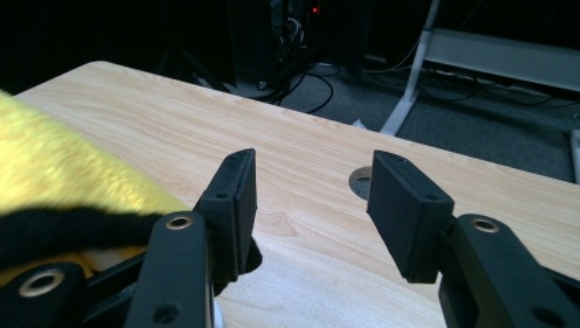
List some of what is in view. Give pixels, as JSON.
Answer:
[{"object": "cloth", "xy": [60, 164]}]

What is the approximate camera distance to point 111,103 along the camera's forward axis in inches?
17.17

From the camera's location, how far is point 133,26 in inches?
47.93

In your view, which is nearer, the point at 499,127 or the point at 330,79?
the point at 499,127

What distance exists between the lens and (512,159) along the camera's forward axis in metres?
1.217

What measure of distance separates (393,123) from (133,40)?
118.1 centimetres

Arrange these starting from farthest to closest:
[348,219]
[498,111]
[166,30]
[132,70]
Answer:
[498,111] → [166,30] → [132,70] → [348,219]

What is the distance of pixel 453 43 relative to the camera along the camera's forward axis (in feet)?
4.219

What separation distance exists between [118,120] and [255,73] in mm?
1363

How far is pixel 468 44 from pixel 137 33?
1.405 metres

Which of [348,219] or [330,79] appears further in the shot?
[330,79]

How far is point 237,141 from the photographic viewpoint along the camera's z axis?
0.360 meters

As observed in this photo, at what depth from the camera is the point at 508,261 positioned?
5.6 cm

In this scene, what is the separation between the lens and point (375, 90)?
1.644m

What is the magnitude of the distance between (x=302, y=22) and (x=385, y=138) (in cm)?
156.6

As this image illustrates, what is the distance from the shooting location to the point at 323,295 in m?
0.221

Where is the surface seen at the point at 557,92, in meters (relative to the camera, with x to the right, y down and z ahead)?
(1.352, -0.361, 1.490)

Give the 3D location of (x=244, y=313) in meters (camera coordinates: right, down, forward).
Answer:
(-0.033, 0.108, 0.214)
